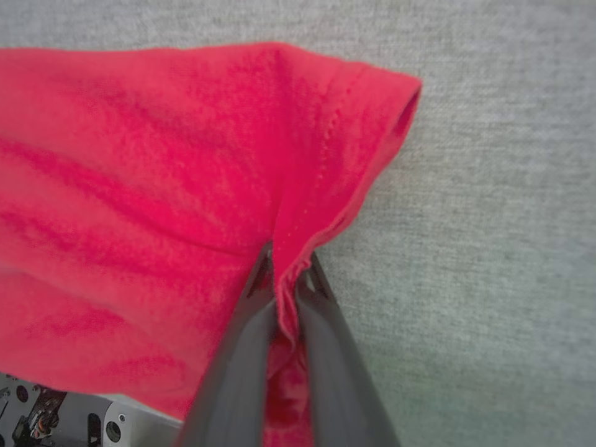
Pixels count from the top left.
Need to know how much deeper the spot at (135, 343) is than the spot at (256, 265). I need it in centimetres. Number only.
2.4

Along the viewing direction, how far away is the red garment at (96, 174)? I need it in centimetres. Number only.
9.9

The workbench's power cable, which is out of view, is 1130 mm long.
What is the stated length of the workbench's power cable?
The power cable is stated to be 1130 mm long.

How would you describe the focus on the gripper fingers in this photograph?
Somewhat soft and blurred

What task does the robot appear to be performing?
Handling or folding fabric

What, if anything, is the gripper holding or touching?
The gripper is pinching the edge of a piece of red fabric.

